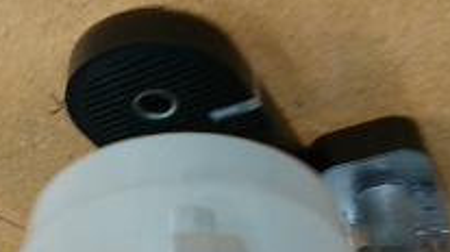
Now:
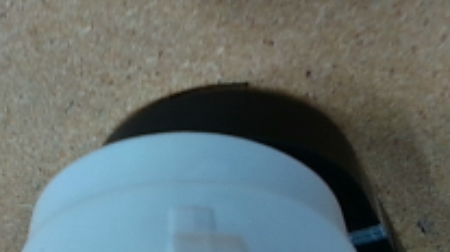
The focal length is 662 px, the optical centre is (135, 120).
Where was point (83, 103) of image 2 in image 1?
[57, 21]
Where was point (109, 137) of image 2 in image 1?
[76, 44]
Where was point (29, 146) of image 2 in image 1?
[24, 51]
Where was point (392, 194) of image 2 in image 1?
[272, 80]
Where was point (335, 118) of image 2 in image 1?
[224, 29]
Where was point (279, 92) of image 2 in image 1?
[184, 12]
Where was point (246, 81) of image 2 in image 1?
[162, 5]
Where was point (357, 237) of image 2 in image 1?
[240, 108]
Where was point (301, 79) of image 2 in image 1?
[197, 3]
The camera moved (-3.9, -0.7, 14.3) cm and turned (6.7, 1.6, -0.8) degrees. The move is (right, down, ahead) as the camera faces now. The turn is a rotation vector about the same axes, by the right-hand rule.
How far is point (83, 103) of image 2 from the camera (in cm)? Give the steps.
In image 1: (57, 21)
Lens distortion: small
Corrected for the turn = (57, 21) rotated by (-6.7, -1.6, 0.8) degrees = (40, 98)
Disparity in x = 40 − 83 = -43 px
Pixels from centre = 40 − 135 = -95 px
Depth = (focal length × move right − pixels from centre × move ahead) ÷ disparity = (662 × (-3.9) − (-95) × 14.3) ÷ (-43) = (-2581.8 − (-1358.5)) ÷ (-43) = -1223.3 ÷ (-43) = 28.4 cm
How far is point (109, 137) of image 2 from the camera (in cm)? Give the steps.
In image 1: (76, 44)
Lens distortion: small
Corrected for the turn = (76, 44) rotated by (-6.7, -1.6, 0.8) degrees = (58, 121)
Disparity in x = 58 − 109 = -51 px
Pixels from centre = 58 − 135 = -77 px
Depth = (focal length × move right − pixels from centre × move ahead) ÷ disparity = (662 × (-3.9) − (-77) × 14.3) ÷ (-51) = (-2581.8 − (-1101.1)) ÷ (-51) = -1480.7 ÷ (-51) = 29.0 cm
